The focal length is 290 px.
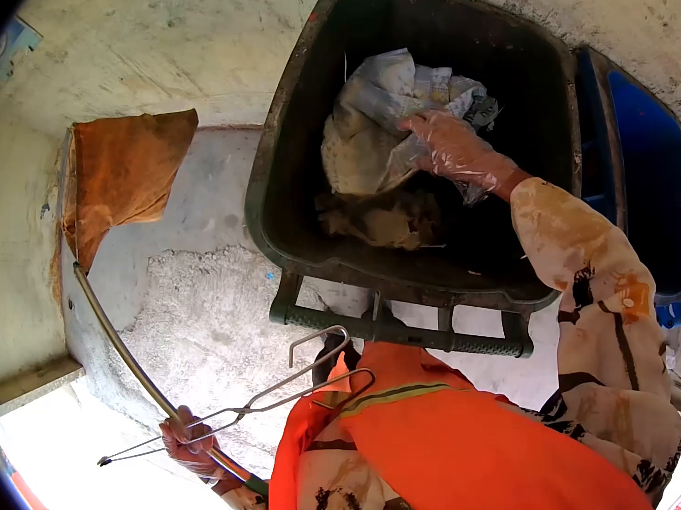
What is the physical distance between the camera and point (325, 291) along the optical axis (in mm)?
1455

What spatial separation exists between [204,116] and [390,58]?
1.088 meters

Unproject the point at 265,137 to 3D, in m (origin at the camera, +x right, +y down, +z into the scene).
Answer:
(-0.118, -0.176, 0.396)

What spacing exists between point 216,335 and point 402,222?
1231 mm

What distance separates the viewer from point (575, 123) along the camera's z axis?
0.364 m

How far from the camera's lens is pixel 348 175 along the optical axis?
0.638m

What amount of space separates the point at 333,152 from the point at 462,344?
51.1 cm

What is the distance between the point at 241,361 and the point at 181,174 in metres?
1.105

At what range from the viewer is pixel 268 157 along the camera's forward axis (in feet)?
1.299

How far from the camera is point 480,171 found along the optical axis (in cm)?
31.0

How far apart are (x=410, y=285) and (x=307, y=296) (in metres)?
1.105

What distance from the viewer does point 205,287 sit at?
1465mm

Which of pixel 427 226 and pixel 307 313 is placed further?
pixel 427 226

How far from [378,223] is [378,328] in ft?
1.522

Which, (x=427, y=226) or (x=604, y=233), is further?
(x=427, y=226)

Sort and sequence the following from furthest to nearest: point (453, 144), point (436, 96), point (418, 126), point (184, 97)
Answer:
point (184, 97)
point (436, 96)
point (418, 126)
point (453, 144)

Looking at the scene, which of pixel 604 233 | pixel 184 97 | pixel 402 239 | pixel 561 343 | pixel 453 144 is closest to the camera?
pixel 604 233

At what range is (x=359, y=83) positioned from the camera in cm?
63.2

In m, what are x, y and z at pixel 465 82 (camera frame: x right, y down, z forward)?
(0.318, -0.466, 0.602)

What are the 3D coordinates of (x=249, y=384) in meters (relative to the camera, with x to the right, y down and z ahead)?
(-0.538, 0.729, 1.443)

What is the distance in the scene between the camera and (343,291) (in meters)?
1.436

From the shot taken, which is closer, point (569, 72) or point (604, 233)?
point (604, 233)

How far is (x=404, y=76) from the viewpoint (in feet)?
1.901
